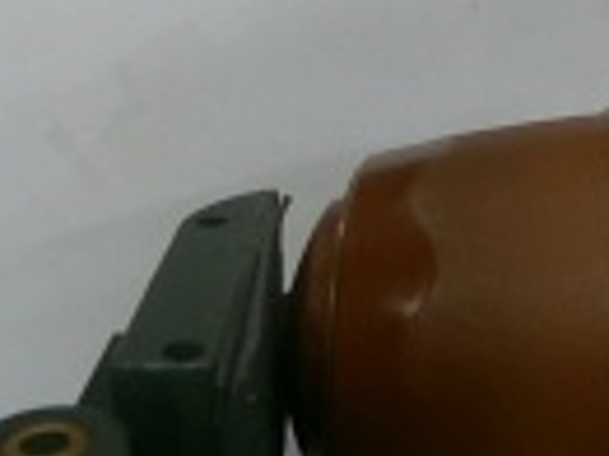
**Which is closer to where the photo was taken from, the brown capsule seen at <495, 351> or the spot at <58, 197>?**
brown capsule seen at <495, 351>

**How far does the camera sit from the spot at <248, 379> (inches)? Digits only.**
3.2

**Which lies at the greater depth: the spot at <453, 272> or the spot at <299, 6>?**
spot at <299, 6>

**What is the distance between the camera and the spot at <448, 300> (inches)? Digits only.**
3.3

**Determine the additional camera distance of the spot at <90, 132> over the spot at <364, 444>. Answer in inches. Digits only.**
2.7

